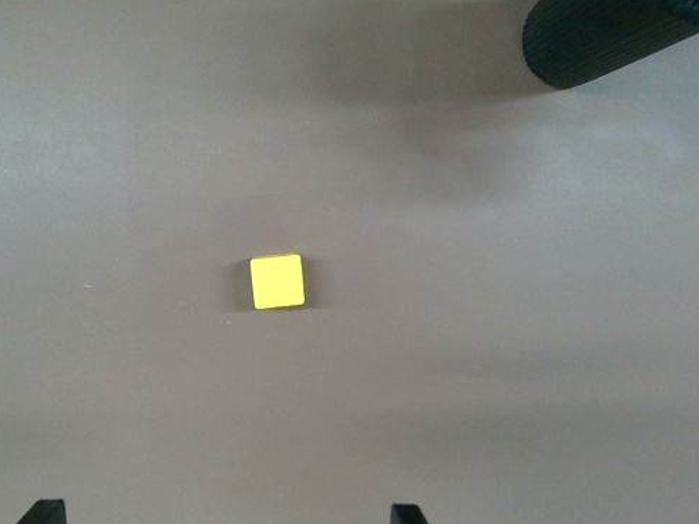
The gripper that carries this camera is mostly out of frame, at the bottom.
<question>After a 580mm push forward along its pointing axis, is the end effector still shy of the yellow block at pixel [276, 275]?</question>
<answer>no</answer>
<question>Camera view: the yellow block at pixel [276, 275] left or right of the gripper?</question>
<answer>right</answer>
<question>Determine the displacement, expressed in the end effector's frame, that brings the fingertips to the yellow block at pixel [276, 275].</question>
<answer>21mm to the right, 56mm up, 385mm forward</answer>
